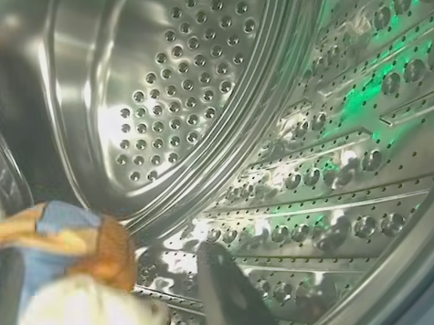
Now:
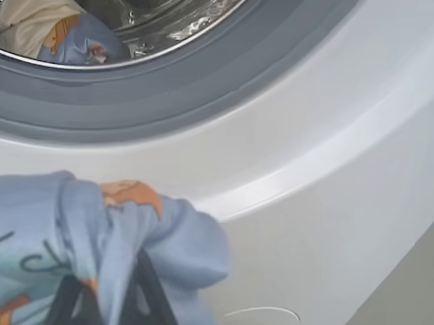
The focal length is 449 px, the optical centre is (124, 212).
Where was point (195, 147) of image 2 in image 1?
out of view
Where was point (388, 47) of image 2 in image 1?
out of view
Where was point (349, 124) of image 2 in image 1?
out of view
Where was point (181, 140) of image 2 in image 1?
out of view
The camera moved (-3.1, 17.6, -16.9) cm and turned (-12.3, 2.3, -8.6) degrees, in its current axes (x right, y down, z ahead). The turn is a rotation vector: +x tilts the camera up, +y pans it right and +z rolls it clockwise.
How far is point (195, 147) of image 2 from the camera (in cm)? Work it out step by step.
In image 1: out of view, so can't triangulate
Estimated depth ~ 30.2 cm
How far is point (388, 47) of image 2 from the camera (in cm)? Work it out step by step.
In image 1: out of view, so can't triangulate
Estimated depth ~ 26.4 cm
